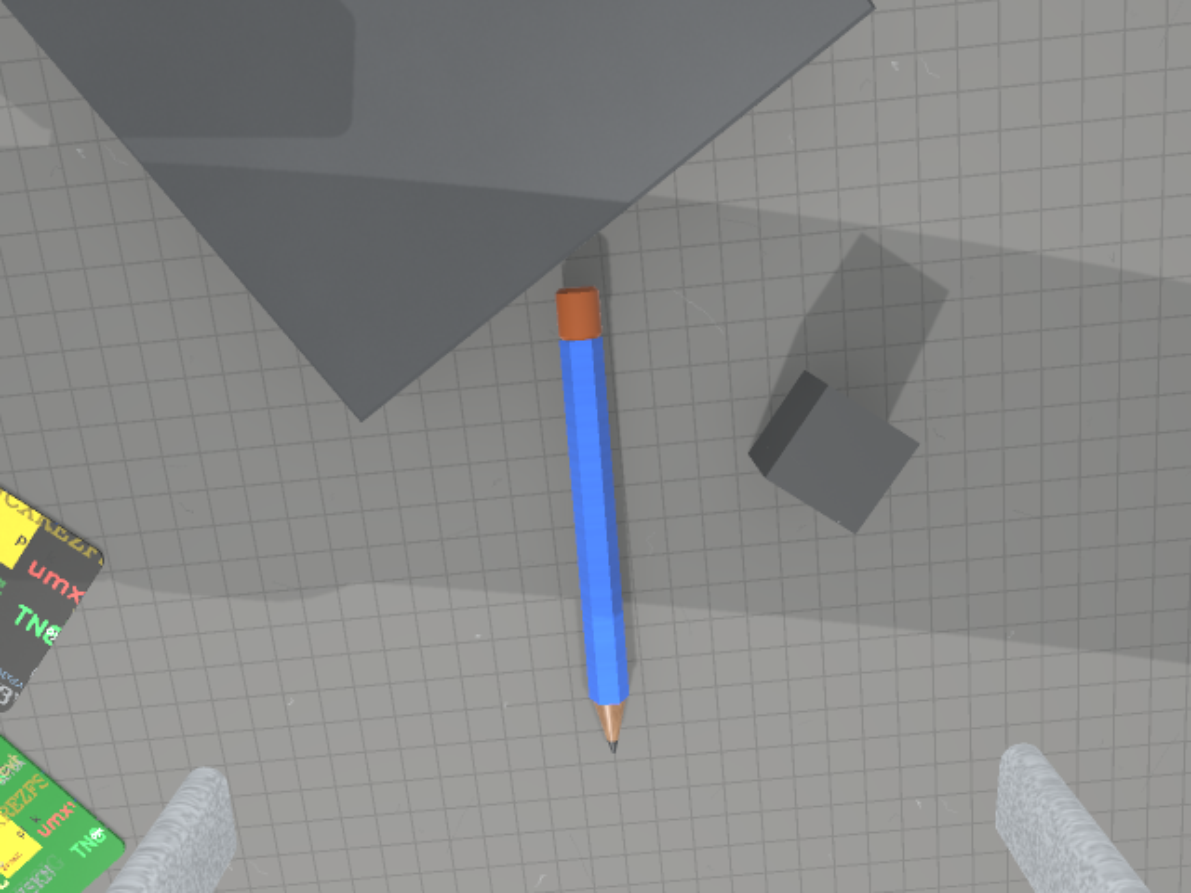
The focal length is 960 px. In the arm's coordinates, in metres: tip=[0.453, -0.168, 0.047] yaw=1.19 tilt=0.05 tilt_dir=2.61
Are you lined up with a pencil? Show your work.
Pencil: at (594, 503)
Going straight down, the gripper lands at: (604, 517)
Error right in the image: about -0.001 m
Error up in the image: about 0.004 m
Image right, in the arm's axes = (cos(yaw), sin(yaw)) = (cos(1.19), sin(1.19)) = (0.372, 0.928)
Image up, in the arm's axes = (-sin(yaw), cos(yaw)) = (-0.928, 0.372)
Move = error right * image right + error up * image up = -0.001 * (0.372, 0.928) + 0.004 * (-0.928, 0.372) = (-0.004, 0.001) m
Goal = tip + move = (0.453, -0.168) + (-0.004, 0.001) = (0.449, -0.167) m
Distance to move = sqrt((-0.004)^2 + 0.001^2) = 0.004 m
Lined up (within 0.02 m)? 0.004 < 0.02, so yes
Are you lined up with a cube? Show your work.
Cube: at (830, 453)
Going straight down, the gripper lands at: (604, 517)
Error right in the image: about 0.050 m
Error up in the image: about 0.018 m
Image right, in the arm's axes = (cos(yaw), sin(yaw)) = (cos(1.19), sin(1.19)) = (0.372, 0.928)
Image up, in the arm's axes = (-sin(yaw), cos(yaw)) = (-0.928, 0.372)
Move = error right * image right + error up * image up = 0.050 * (0.372, 0.928) + 0.018 * (-0.928, 0.372) = (0.002, 0.053) m
Goal = tip + move = (0.453, -0.168) + (0.002, 0.053) = (0.455, -0.115) m
Distance to move = sqrt(0.002^2 + 0.053^2) = 0.053 m
Lined up (within 0.02 m)? 0.053 >= 0.02, so no
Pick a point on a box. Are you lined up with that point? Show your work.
Box: at (415, 140)
Going straight down, the gripper lands at: (604, 517)
Error right in the image: about -0.033 m
Error up in the image: about 0.085 m
Image right, in the arm's axes = (cos(yaw), sin(yaw)) = (cos(1.19), sin(1.19)) = (0.372, 0.928)
Image up, in the arm's axes = (-sin(yaw), cos(yaw)) = (-0.928, 0.372)
Move = error right * image right + error up * image up = -0.033 * (0.372, 0.928) + 0.085 * (-0.928, 0.372) = (-0.091, 0.001) m
Goal = tip + move = (0.453, -0.168) + (-0.091, 0.001) = (0.362, -0.167) m
Distance to move = sqrt((-0.091)^2 + 0.001^2) = 0.091 m
Lined up (within 0.02 m)? 0.091 >= 0.02, so no
